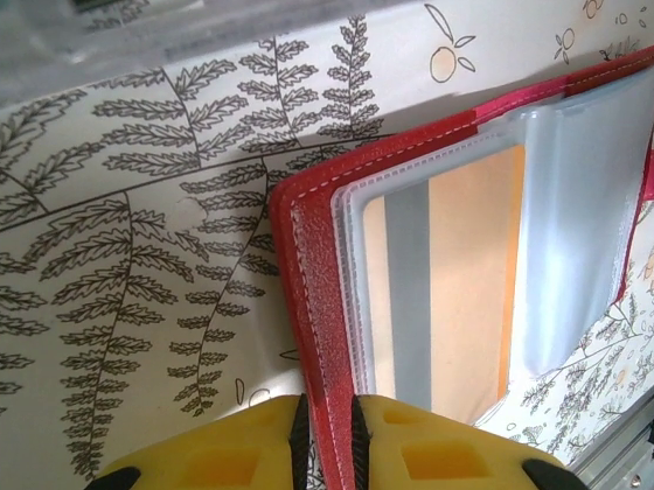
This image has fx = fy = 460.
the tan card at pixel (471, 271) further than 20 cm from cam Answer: no
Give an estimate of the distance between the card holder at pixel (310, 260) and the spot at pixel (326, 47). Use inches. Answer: roughly 1.6 in
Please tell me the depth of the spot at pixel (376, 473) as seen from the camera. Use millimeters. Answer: roughly 62 mm
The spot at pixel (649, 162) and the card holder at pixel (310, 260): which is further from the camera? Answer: the spot at pixel (649, 162)
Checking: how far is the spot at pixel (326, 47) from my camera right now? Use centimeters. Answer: roughly 8.6 cm
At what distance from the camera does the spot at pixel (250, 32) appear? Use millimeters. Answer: roughly 77 mm
